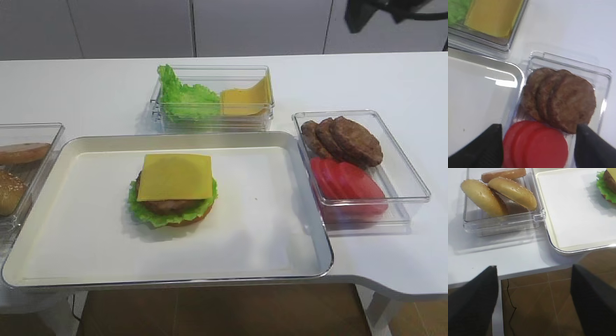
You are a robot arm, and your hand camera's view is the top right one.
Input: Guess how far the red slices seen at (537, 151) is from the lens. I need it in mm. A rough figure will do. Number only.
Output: 308
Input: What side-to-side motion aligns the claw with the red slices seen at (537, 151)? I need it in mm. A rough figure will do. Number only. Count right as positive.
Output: -3
